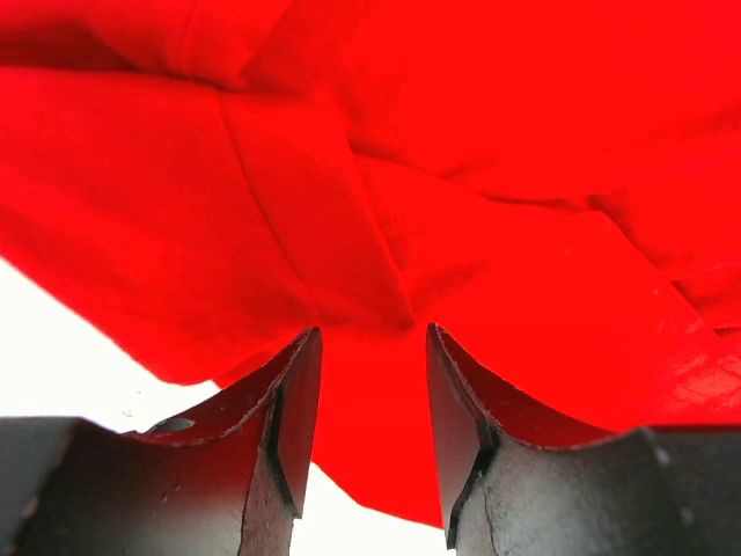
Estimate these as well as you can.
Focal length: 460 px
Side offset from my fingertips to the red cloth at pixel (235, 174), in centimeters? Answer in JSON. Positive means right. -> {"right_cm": -3.8}
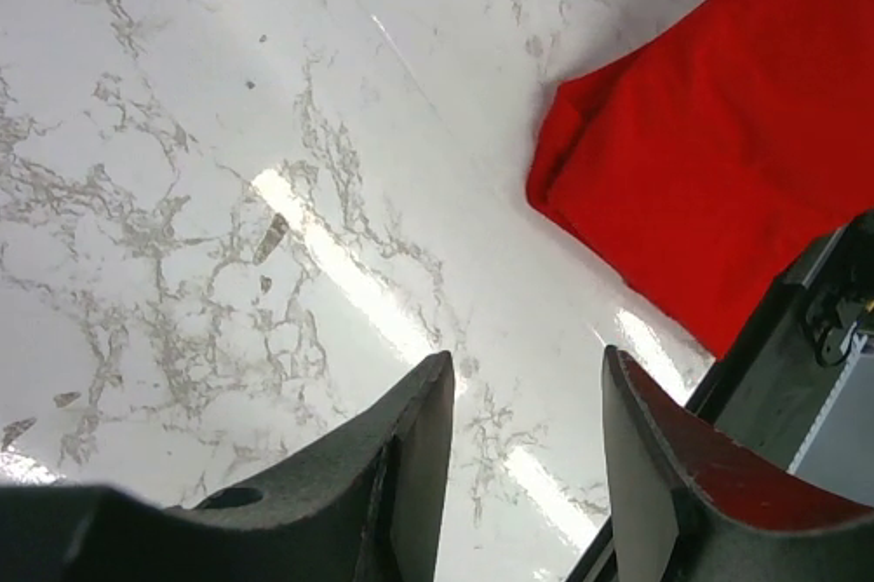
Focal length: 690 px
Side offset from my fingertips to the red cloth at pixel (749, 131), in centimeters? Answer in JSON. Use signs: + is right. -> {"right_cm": 13.2}
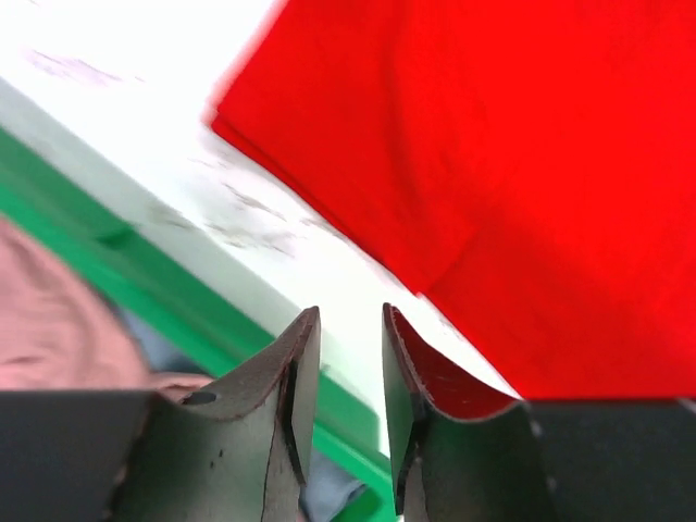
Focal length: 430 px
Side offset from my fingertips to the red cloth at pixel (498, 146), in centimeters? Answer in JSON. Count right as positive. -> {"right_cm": 6.9}
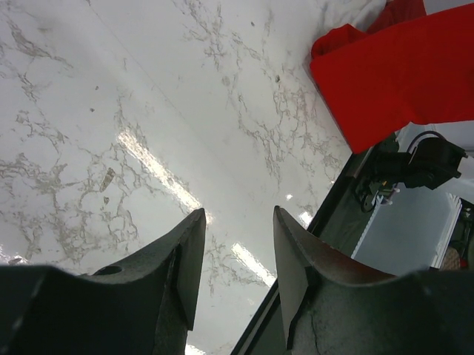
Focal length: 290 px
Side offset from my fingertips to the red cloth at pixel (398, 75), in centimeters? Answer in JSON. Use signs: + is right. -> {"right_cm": 25.0}
